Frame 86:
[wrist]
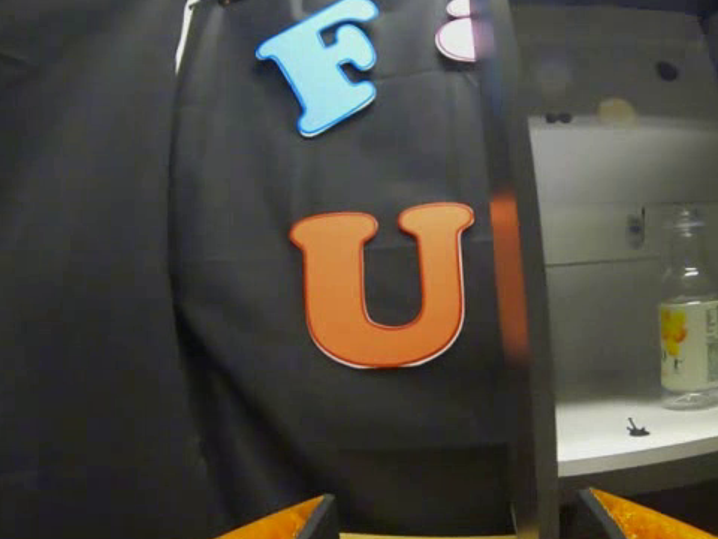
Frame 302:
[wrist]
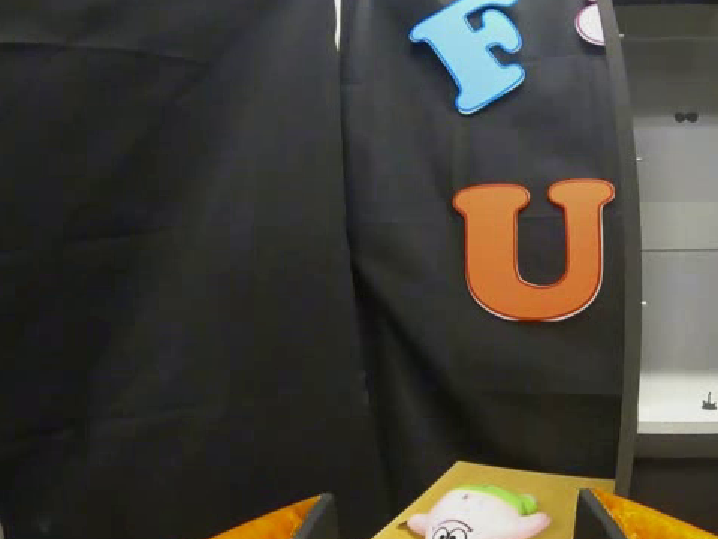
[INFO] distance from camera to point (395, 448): 107.5 centimeters
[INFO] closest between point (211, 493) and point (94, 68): Point (94, 68)
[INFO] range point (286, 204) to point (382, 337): 38.4 centimeters
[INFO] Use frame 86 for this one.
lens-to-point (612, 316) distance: 52.4 centimeters
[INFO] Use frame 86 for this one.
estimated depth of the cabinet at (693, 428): 28.4 centimeters
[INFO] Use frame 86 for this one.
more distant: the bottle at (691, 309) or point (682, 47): Point (682, 47)
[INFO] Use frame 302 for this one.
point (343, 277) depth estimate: 103.1 centimeters
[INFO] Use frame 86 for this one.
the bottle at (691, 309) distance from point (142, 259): 82.6 centimeters
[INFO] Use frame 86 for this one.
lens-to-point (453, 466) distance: 71.6 centimeters
